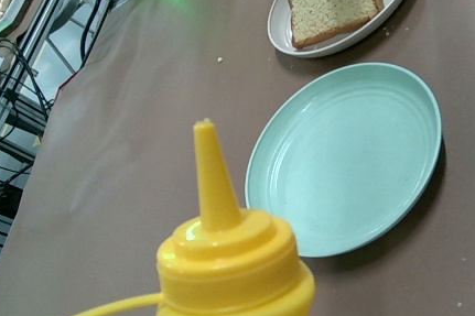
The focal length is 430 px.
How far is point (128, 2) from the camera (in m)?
1.005
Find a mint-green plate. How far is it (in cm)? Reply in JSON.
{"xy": [343, 161], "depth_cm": 40.3}
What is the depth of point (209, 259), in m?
0.105
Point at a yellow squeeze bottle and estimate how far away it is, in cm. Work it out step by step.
Location: (237, 286)
Endpoints: (159, 272), (309, 309)
Size in pixels = √((309 − 159)² + (309 − 272)²) = 154 px
Real size ≈ 4.0 cm
Distance from the camera = focal length × real size / size in pixels = 430 × 4.0 / 154 = 11.2 cm
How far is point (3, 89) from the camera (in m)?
1.472
